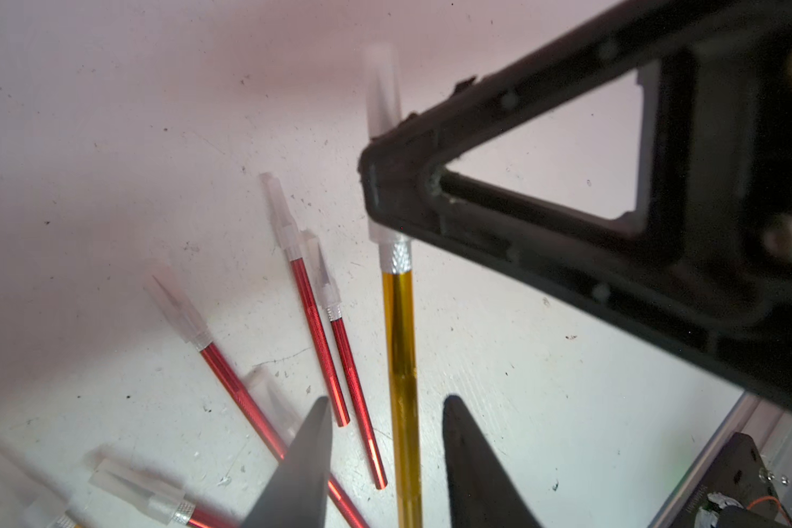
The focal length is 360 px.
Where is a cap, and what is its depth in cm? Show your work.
Pixel: (143, 491)
Edge pixels: (96, 468), (190, 515)
Size in pixels = sqrt((190 - 96)^2 + (515 - 468)^2) = 105 px
Real size ≈ 4.8 cm
Distance from the camera = focal length * real size / size in pixels = 360 * 4.8 / 105 = 16.5 cm
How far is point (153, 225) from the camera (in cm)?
19.4
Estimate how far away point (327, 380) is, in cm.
21.0
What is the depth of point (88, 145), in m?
0.19
